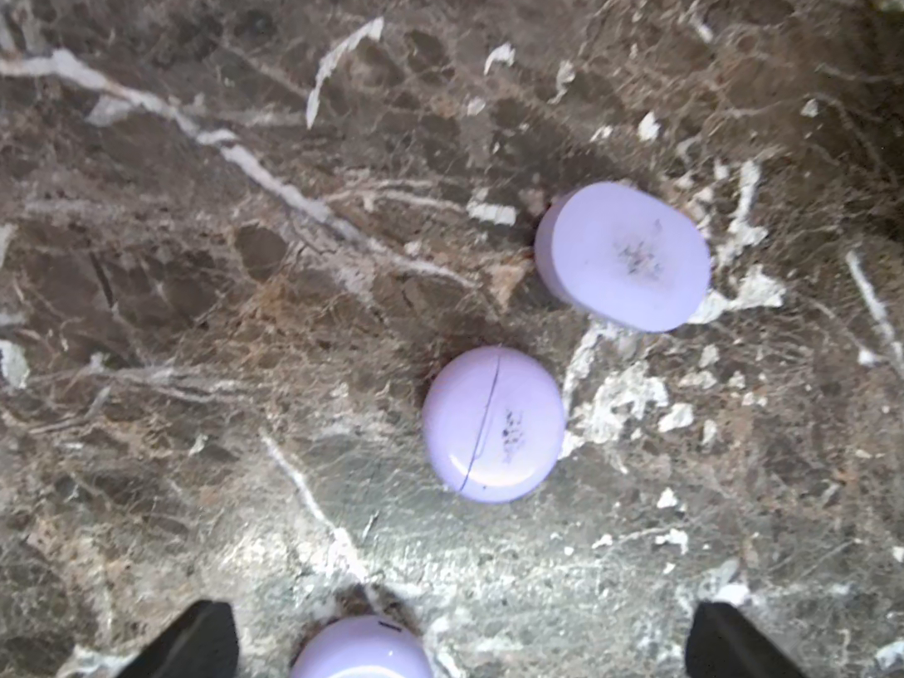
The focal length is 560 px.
distance camera the table near (x=114, y=336)
[mm] Digits only. 178
Width across the cases near (x=493, y=424), please. [mm] Digits only. 49
distance from camera to the cases near (x=493, y=424) in mm? Digits only. 182
